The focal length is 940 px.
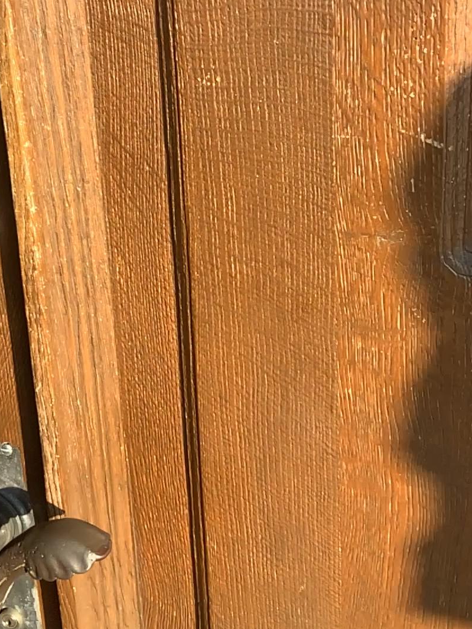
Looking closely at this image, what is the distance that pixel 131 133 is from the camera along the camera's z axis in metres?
0.66

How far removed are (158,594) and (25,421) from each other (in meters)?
0.20

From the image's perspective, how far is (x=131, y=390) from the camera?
76 cm

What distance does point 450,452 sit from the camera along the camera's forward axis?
68 cm

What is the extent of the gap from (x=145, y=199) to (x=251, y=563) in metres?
0.31

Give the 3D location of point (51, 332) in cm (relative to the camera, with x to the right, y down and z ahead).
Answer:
(-14, 1, 72)

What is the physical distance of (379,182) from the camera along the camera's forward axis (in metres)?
0.61

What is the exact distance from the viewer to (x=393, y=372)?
0.67 metres

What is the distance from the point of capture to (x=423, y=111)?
59 cm

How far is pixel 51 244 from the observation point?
695 mm

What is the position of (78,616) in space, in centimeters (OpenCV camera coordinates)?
(-14, 26, 85)

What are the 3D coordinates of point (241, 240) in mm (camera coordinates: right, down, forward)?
(4, -52, 659)

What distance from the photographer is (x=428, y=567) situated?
0.73m

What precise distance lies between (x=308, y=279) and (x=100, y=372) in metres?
0.20

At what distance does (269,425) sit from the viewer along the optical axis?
0.72 meters

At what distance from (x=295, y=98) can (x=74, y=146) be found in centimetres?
17
